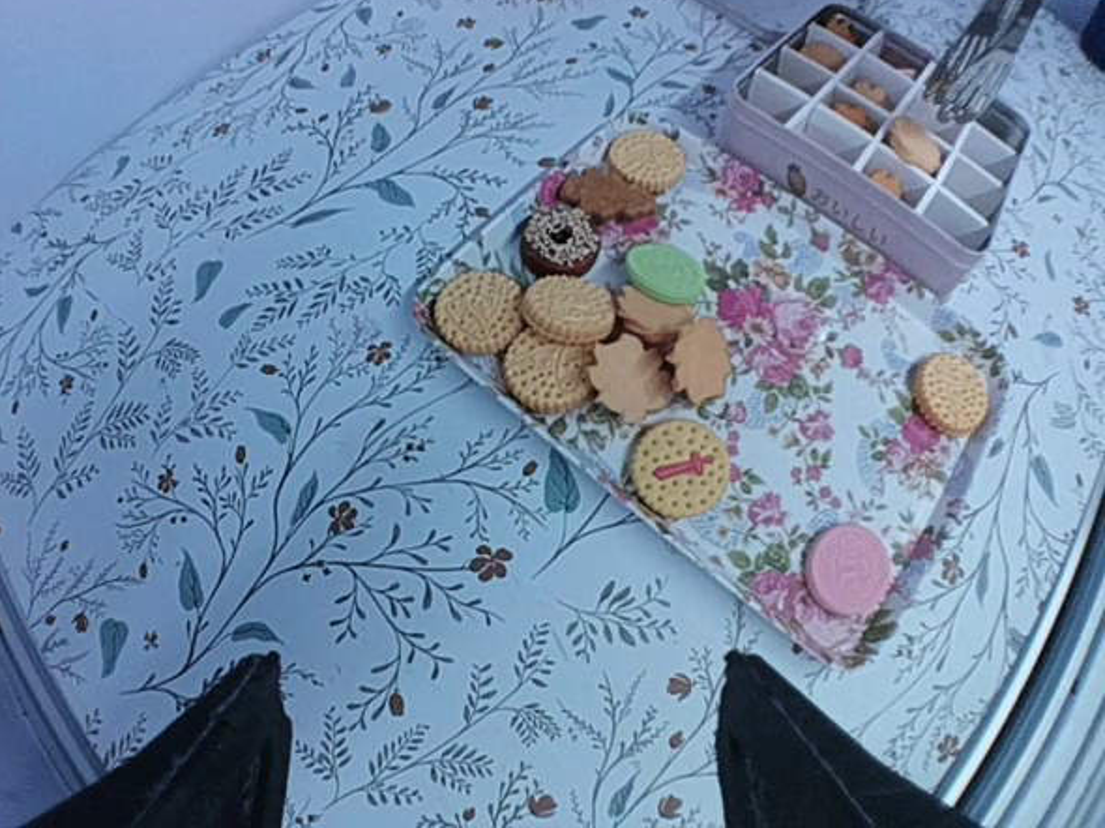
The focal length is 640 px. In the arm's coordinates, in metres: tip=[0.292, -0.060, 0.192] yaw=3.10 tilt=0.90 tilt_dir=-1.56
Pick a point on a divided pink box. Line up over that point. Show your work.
Divided pink box: at (781, 126)
Where the gripper would land: (530, 670)
Error right in the picture ≈ 0.150 m
Error up in the picture ≈ 0.270 m
Picture right, in the arm's axes = (cos(yaw), sin(yaw)) = (cos(3.10), sin(3.10)) = (-0.999, 0.042)
Picture up, in the arm's axes = (-sin(yaw), cos(yaw)) = (-0.042, -0.999)
Move = error right × picture right + error up × picture up = 0.150 × (-0.999, 0.042) + 0.270 × (-0.042, -0.999) = (-0.161, -0.263) m
New position = tip + move = (0.292, -0.060) + (-0.161, -0.263) = (0.131, -0.323) m
Length of the move = √((-0.161)² + (-0.263)²) = 0.308 m
Lined up before moving (within 0.02 m)? 0.308 ≥ 0.02, so no
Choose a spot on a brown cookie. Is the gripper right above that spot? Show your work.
Brown cookie: at (600, 192)
Where the gripper would land: (530, 670)
Error right in the picture ≈ 0.045 m
Error up in the picture ≈ 0.255 m
Picture right, in the arm's axes = (cos(yaw), sin(yaw)) = (cos(3.10), sin(3.10)) = (-0.999, 0.042)
Picture up, in the arm's axes = (-sin(yaw), cos(yaw)) = (-0.042, -0.999)
Move = error right × picture right + error up × picture up = 0.045 × (-0.999, 0.042) + 0.255 × (-0.042, -0.999) = (-0.056, -0.253) m
New position = tip + move = (0.292, -0.060) + (-0.056, -0.253) = (0.236, -0.313) m
Length of the move = √((-0.056)² + (-0.253)²) = 0.259 m
Lined up (within 0.02 m)? 0.259 ≥ 0.02, so no
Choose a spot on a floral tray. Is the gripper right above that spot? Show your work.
Floral tray: at (828, 330)
Where the gripper would land: (530, 670)
Error right in the picture ≈ 0.168 m
Error up in the picture ≈ 0.166 m
Picture right, in the arm's axes = (cos(yaw), sin(yaw)) = (cos(3.10), sin(3.10)) = (-0.999, 0.042)
Picture up, in the arm's axes = (-sin(yaw), cos(yaw)) = (-0.042, -0.999)
Move = error right × picture right + error up × picture up = 0.168 × (-0.999, 0.042) + 0.166 × (-0.042, -0.999) = (-0.175, -0.159) m
New position = tip + move = (0.292, -0.060) + (-0.175, -0.159) = (0.117, -0.219) m
Length of the move = √((-0.175)² + (-0.159)²) = 0.236 m
Lined up (within 0.02 m)? 0.236 ≥ 0.02, so no
